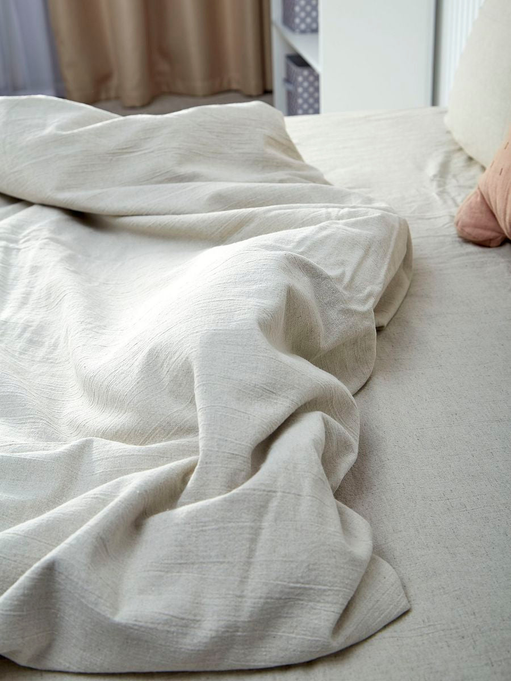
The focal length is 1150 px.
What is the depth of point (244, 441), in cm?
235.0
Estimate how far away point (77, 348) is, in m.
2.582
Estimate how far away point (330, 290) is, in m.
2.602
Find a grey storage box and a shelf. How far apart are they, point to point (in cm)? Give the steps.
Grey storage box: pixel (301, 86), depth ≈ 475.8 cm
Shelf: pixel (302, 43), depth ≈ 472.3 cm
Difference in the image plane ≈ 16.9 cm
Depth difference = 475.8 - 472.3 = 3.5 cm
Distance = √(difference in the image plane² + depth difference²) = √(16.9² + 3.5²) = 17.3 cm
